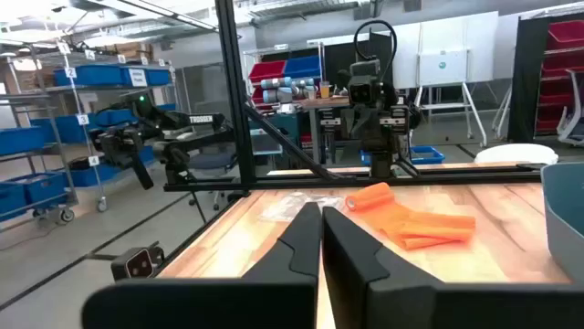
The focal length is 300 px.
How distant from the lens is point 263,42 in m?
5.003

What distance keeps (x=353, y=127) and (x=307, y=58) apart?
335.4cm

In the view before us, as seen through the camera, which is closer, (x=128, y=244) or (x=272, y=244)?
(x=272, y=244)

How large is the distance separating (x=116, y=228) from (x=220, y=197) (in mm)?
2426

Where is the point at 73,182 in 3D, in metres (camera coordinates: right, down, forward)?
(-2.461, 0.183, 3.273)

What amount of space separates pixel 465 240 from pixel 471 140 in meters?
4.198

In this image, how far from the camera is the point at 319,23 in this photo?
15.804ft

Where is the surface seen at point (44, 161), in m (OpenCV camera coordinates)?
(-2.899, -0.053, 3.402)

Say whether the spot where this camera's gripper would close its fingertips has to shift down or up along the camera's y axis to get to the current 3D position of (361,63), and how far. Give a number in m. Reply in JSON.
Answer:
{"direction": "up", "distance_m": 0.232}

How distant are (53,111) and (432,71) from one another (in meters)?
4.588

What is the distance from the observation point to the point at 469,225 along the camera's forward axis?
47.6 centimetres

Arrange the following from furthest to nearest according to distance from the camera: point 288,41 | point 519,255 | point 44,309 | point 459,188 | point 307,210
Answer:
point 288,41 > point 44,309 > point 459,188 > point 519,255 > point 307,210

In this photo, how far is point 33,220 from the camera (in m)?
3.154

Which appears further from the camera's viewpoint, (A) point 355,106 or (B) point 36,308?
(B) point 36,308

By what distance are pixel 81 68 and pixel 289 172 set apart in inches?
122.92

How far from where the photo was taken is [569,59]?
334.8 cm

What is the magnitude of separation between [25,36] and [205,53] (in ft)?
7.515

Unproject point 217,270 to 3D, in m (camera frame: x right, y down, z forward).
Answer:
(-0.117, 0.161, 0.453)

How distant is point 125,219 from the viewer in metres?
2.962

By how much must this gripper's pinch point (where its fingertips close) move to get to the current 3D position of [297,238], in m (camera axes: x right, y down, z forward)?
(-0.010, 0.000, -0.032)

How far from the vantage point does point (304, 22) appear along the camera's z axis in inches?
190.63

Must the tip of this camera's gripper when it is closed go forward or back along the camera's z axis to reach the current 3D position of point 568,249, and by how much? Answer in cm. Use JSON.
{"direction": "forward", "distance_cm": 23.4}

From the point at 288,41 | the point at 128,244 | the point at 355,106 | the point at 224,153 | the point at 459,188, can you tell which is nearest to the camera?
the point at 355,106

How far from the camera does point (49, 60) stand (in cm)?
313.3

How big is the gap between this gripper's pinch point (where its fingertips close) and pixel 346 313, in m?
0.040

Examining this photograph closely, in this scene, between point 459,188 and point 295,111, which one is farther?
point 295,111

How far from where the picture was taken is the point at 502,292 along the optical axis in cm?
3.5
